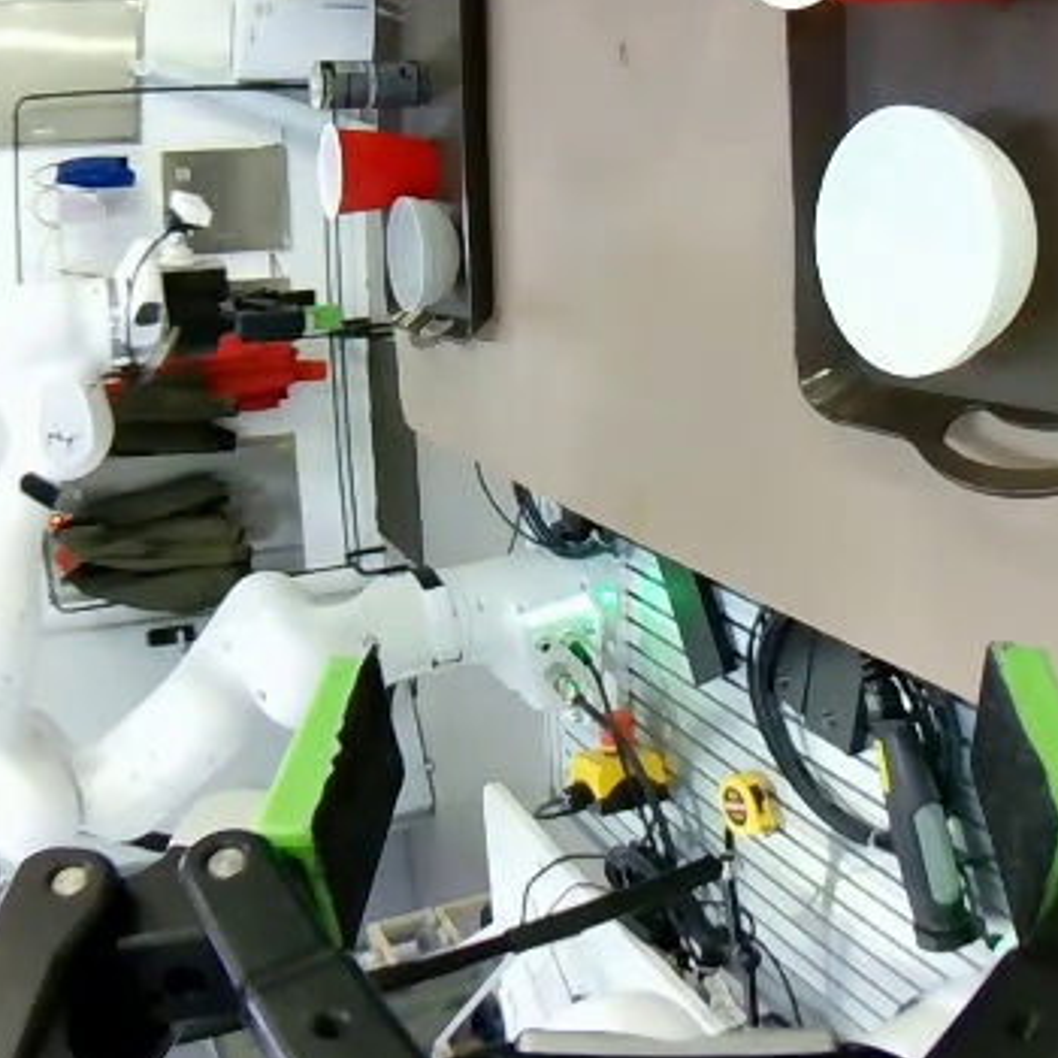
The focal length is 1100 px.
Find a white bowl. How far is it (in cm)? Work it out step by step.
Pixel: (926, 216)
Edges: (924, 110), (924, 376)
Apparent span = 376 − 110 = 266 px
Actual span ≈ 10.9 cm
Distance from the camera = focal length × actual span / apparent span = 1100 × 10.9 / 266 = 45.1 cm
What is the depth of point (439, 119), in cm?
106.8
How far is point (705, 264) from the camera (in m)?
0.688
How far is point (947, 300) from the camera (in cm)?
42.5
